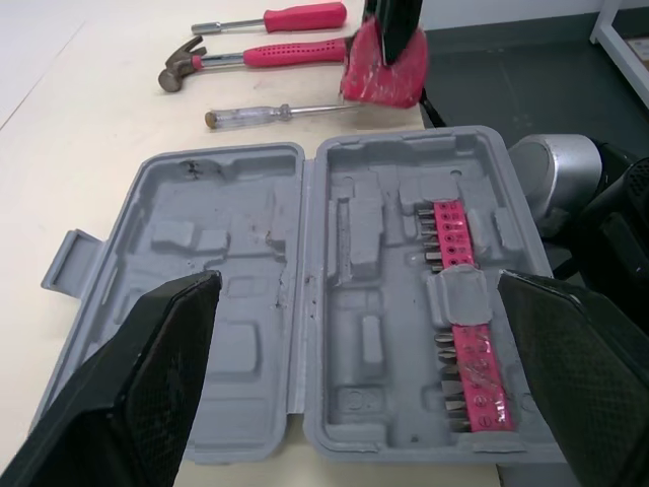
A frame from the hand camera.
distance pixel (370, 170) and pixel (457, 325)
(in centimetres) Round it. 13 centimetres
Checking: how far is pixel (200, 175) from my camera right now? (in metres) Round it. 0.29 metres
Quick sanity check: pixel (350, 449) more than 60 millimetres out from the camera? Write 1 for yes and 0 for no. 1
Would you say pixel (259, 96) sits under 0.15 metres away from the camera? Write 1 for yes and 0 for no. 0
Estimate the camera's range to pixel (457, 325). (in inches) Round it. 7 inches
